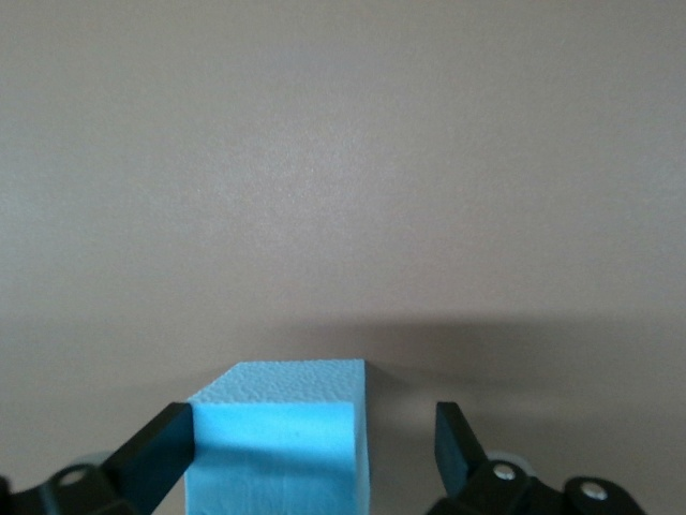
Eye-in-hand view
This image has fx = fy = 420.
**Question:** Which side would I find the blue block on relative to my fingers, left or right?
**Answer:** Left.

